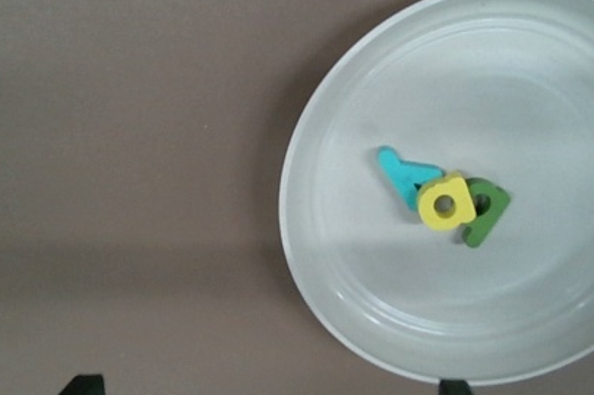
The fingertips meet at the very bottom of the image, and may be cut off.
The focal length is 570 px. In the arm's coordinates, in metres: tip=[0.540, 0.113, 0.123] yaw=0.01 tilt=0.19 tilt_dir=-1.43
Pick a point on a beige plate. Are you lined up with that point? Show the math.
Beige plate: at (546, 68)
Where the gripper would land: (282, 248)
Gap right in the image ≈ 0.122 m
Gap up in the image ≈ 0.079 m
Image right, in the arm's axes = (cos(yaw), sin(yaw)) = (cos(0.01), sin(0.01)) = (1.000, 0.010)
Image up, in the arm's axes = (-sin(yaw), cos(yaw)) = (-0.010, 1.000)
Move = gap right × image right + gap up × image up = 0.122 × (1.000, 0.010) + 0.079 × (-0.010, 1.000) = (0.121, 0.080) m
Goal = tip + move = (0.540, 0.113) + (0.121, 0.080) = (0.661, 0.193) m
Length of the move = √(0.121² + 0.080²) = 0.145 m
Lined up (within 0.02 m)? 0.145 ≥ 0.02, so no
